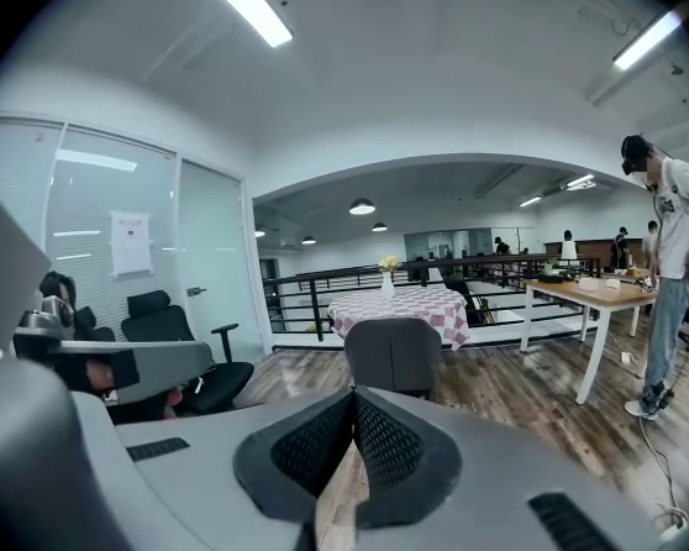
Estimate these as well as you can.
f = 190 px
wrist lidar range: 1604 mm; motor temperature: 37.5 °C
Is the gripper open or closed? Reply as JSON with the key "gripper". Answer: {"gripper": "closed"}
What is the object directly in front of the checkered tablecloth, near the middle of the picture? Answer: A grey chair
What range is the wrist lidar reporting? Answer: The wrist lidar is reporting a range of 1604 mm.
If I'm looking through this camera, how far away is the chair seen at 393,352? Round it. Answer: About 0.7 m
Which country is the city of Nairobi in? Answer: Nairobi is in Kenya.
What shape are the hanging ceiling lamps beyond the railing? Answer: The hanging lamps are dome-shaped.
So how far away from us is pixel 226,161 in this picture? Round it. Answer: About 1.9 m
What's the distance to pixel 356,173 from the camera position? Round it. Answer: About 2.1 m
